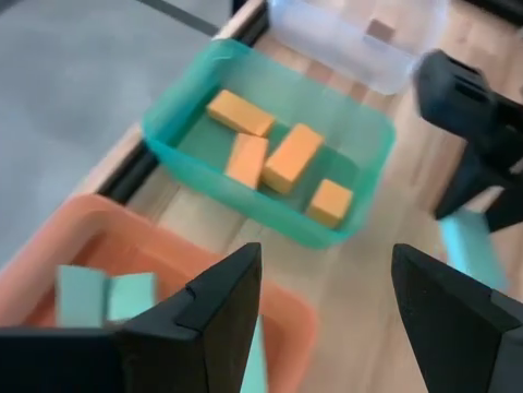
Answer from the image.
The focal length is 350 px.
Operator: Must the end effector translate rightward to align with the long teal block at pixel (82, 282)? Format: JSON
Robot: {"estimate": false}
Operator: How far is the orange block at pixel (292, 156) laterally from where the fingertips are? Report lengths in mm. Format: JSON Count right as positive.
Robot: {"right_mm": -19}
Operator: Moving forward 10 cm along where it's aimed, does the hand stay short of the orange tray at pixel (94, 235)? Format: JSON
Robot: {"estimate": true}
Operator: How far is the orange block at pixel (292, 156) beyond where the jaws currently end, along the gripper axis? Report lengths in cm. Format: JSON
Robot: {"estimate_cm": 21.6}
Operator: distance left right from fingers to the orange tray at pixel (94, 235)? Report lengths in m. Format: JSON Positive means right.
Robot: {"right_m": -0.171}
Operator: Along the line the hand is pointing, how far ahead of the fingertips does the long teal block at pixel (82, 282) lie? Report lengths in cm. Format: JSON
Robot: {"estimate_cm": 10.6}
